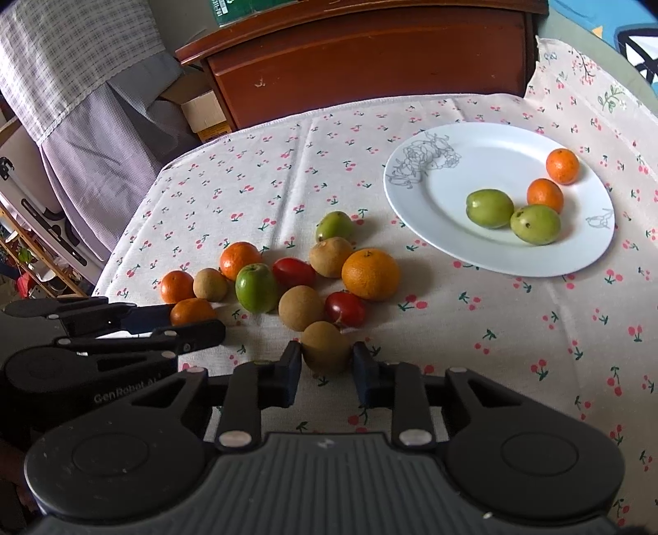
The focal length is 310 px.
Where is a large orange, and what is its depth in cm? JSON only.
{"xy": [370, 275], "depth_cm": 17.3}
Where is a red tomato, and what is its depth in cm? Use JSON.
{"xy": [346, 309], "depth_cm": 17.4}
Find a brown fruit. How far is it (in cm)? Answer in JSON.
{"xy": [325, 348], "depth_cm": 13.7}
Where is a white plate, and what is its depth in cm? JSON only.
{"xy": [432, 198], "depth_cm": 22.5}
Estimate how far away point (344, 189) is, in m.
0.27
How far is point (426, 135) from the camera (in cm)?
26.9
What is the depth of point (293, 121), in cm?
38.4
